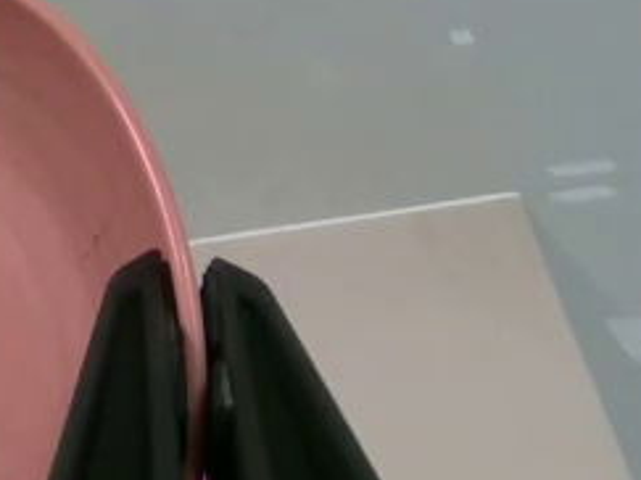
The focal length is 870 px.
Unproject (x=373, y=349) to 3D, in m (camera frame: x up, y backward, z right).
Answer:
(-0.072, -0.575, 0.031)

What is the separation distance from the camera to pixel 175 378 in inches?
3.91

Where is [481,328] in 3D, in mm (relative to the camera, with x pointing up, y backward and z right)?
(-58, -578, 97)

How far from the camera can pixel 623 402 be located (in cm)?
83.4

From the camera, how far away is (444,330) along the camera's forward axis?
0.581 metres

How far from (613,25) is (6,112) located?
592 mm

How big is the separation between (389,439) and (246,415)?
422 mm

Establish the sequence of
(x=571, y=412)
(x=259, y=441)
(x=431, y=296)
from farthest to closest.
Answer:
(x=431, y=296) > (x=571, y=412) > (x=259, y=441)

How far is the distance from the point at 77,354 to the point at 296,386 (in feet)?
0.164

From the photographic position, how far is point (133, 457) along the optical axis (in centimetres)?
8.6

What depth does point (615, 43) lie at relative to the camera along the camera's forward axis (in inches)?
26.43

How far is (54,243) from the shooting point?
0.447 ft

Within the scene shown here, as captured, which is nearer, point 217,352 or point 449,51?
point 217,352

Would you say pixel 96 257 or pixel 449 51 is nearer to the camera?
pixel 96 257

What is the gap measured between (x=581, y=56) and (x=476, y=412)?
0.294 m

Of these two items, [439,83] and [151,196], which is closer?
[151,196]

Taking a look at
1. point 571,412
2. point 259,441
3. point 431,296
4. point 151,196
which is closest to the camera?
point 259,441

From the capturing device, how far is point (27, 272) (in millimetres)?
138

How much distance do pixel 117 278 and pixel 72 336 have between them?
2.7 cm

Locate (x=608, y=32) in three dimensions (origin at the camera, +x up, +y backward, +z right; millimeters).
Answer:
(141, -667, 191)

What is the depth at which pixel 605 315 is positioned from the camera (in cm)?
78.9

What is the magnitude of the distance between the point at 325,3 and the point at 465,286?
22.3 cm

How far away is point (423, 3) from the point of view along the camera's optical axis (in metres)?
0.651
